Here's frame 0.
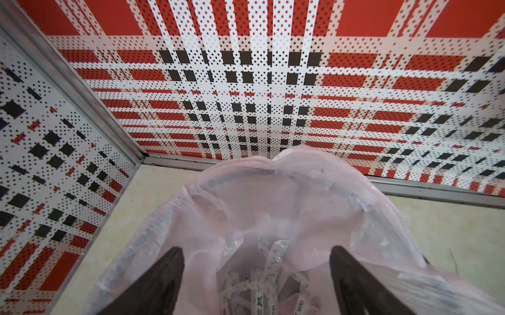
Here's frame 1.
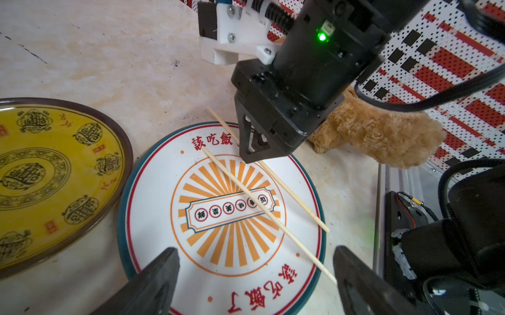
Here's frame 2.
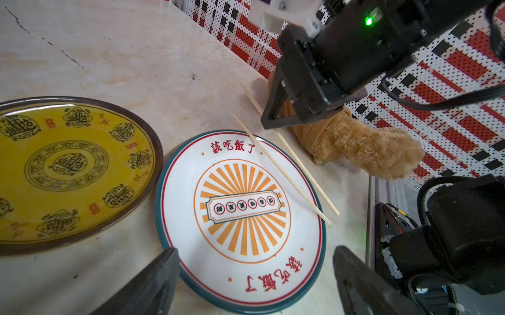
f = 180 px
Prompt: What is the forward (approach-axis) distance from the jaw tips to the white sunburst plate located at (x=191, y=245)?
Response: approximately 5 cm

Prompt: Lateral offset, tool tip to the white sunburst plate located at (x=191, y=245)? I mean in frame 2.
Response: left: 6 cm

